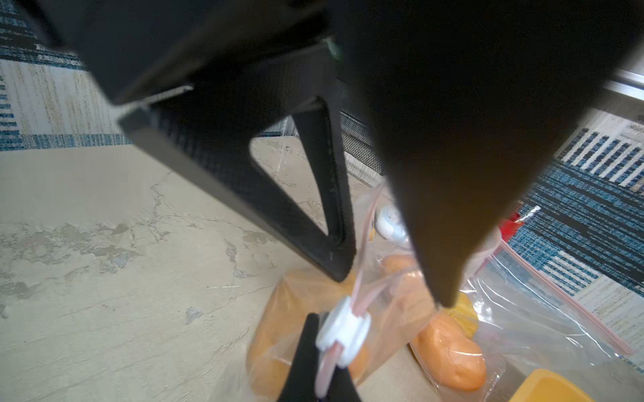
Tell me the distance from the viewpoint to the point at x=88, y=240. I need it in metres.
The distance between the lens and the point at x=88, y=240 is 0.270 metres.
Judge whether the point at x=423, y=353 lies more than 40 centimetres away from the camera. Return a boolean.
false
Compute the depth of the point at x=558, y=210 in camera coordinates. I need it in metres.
In this image, the depth of the point at x=558, y=210 is roughly 0.463 metres.
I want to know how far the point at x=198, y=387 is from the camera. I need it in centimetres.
Seen from the camera, the point at x=198, y=387 lies at a depth of 20.2 centimetres.
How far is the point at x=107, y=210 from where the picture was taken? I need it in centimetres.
The point at x=107, y=210 sits 31.1 centimetres from the camera.
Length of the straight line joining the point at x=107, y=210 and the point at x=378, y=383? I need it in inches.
Between the point at x=107, y=210 and the point at x=378, y=383, the distance is 15.9 inches.
